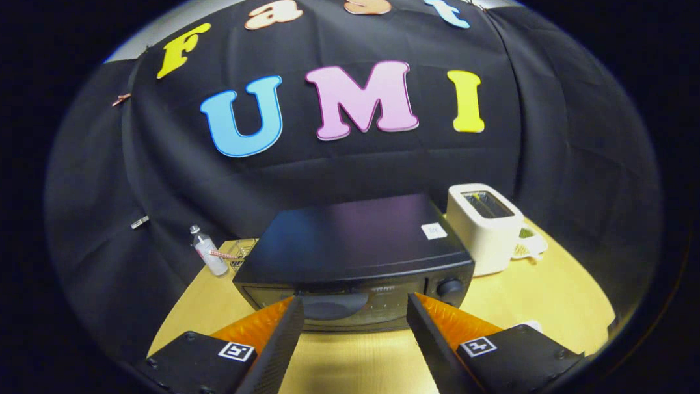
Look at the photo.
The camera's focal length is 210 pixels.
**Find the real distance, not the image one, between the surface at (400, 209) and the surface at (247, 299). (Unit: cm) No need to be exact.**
31 cm

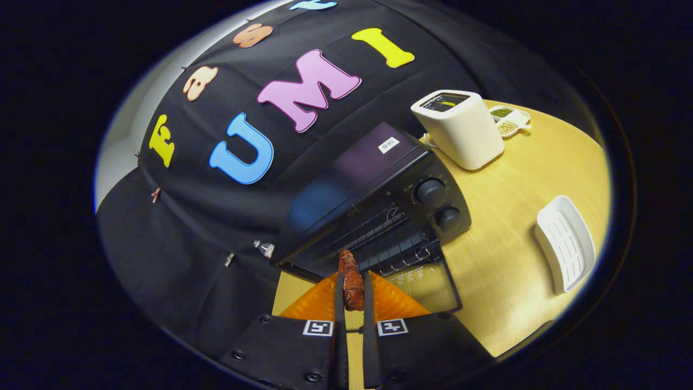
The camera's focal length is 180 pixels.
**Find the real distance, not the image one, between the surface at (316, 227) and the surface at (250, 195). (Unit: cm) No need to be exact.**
69 cm

